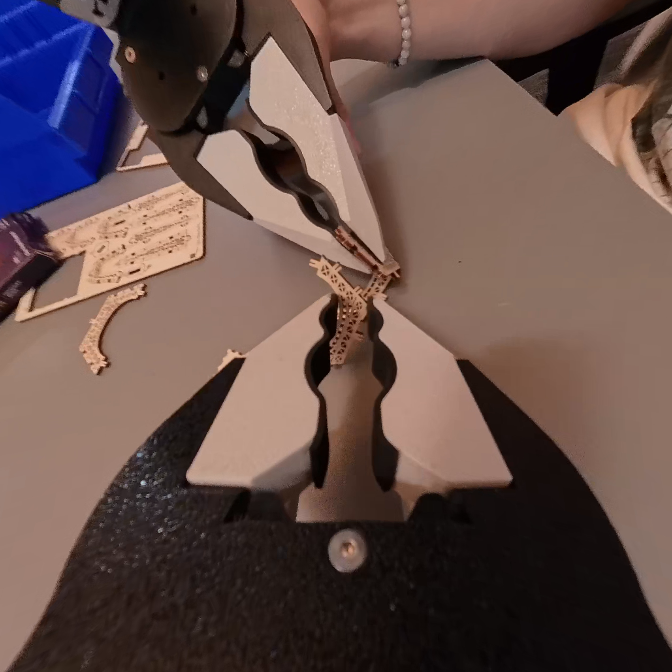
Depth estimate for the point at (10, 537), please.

19.1 cm.

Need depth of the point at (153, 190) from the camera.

28.8 cm.

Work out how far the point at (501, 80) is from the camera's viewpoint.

22.3 cm.

